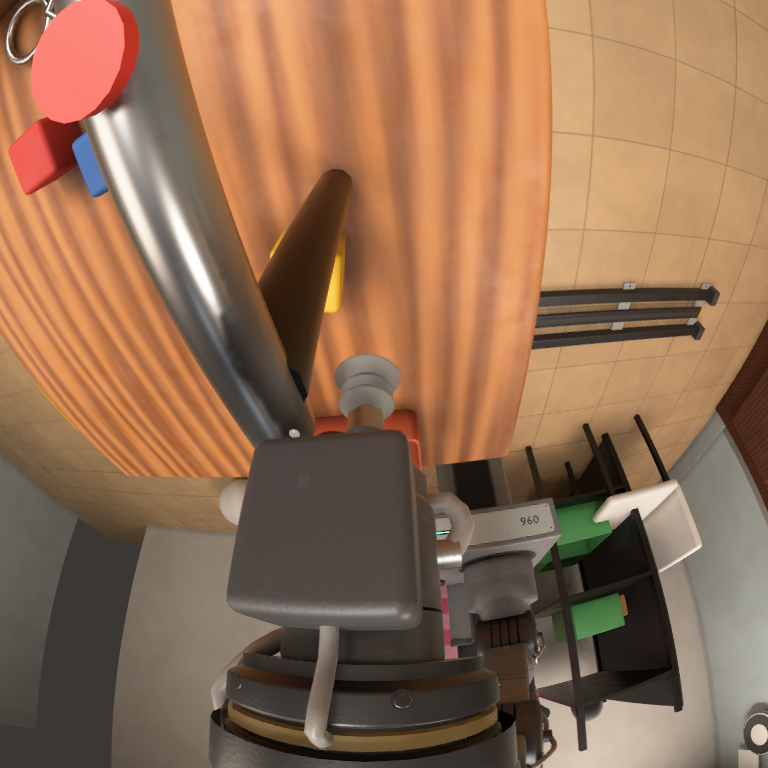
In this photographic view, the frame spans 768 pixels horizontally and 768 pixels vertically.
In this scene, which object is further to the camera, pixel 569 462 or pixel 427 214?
pixel 569 462

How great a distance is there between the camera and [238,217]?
0.865ft

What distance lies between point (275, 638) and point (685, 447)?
309.9cm

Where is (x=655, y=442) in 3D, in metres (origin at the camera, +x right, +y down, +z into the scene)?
(1.864, 0.402, 1.933)

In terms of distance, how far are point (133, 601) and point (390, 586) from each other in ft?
12.779

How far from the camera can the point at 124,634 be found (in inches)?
82.96

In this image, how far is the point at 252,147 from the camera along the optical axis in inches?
8.70

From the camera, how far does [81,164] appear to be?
16.4cm

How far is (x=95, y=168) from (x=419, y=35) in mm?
254

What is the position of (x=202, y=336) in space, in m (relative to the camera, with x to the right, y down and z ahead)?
(-0.039, -0.010, 0.069)

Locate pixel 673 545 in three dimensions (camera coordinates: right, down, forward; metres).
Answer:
(1.522, 0.849, 1.303)

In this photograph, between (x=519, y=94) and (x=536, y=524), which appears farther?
(x=536, y=524)

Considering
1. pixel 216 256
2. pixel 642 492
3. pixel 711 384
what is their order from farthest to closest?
pixel 711 384
pixel 642 492
pixel 216 256

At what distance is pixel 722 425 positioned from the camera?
1.641 m

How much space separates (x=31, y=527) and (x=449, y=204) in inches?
194.52

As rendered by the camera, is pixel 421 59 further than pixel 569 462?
No

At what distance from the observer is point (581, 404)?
5.271ft

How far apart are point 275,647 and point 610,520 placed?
2027mm

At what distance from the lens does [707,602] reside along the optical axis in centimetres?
154.8

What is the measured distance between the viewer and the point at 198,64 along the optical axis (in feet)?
0.536

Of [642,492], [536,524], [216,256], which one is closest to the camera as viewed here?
[216,256]

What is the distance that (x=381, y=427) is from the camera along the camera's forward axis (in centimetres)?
11.4

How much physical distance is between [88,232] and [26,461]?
12.843ft
